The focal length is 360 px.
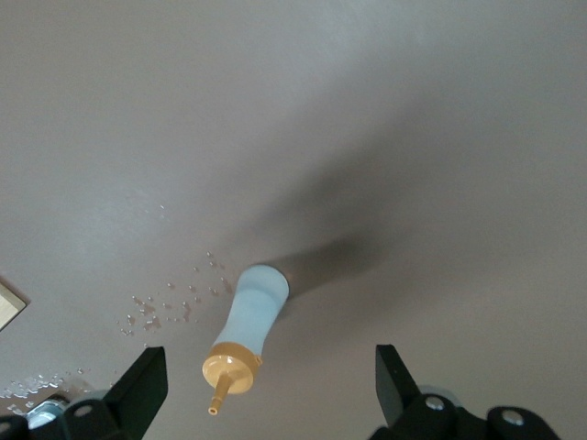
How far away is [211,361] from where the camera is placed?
1.136ft

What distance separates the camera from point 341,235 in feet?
1.458

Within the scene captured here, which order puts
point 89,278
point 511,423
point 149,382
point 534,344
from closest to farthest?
1. point 511,423
2. point 149,382
3. point 534,344
4. point 89,278

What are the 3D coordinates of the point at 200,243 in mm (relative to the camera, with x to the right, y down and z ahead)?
(-130, 30, 483)

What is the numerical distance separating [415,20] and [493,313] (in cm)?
36.4

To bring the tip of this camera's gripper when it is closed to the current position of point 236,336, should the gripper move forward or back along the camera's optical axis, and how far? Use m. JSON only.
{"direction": "forward", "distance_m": 0.202}

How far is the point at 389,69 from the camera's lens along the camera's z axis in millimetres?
360

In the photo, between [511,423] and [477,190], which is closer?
[511,423]

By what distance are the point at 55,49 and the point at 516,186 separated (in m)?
0.544

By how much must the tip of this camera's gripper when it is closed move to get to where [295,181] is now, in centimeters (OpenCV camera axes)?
(1.1, -10.7, 26.1)

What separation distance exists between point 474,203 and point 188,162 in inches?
13.46

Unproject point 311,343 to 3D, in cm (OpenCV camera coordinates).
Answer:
(2.3, 18.0, 52.4)

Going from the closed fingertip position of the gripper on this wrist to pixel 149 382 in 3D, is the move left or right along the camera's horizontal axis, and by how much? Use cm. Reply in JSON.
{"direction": "left", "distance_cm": 4.4}

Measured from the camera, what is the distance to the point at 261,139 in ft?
1.349

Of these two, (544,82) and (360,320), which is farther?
(360,320)

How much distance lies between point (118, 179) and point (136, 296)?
18.8 centimetres

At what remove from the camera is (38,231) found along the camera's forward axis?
1.703ft

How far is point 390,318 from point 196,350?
1.014 feet

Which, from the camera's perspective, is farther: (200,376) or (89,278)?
(200,376)

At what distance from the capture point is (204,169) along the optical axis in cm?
43.7

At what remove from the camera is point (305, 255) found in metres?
0.464

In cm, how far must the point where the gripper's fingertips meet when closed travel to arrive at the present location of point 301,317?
35.3

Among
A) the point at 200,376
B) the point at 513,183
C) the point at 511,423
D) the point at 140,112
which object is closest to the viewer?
the point at 511,423

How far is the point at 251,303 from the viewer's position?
41.6 centimetres

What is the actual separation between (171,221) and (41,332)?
36.2 centimetres

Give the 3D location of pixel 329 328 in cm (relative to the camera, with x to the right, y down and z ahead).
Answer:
(4.9, 15.3, 50.7)

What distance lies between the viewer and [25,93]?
1.423ft
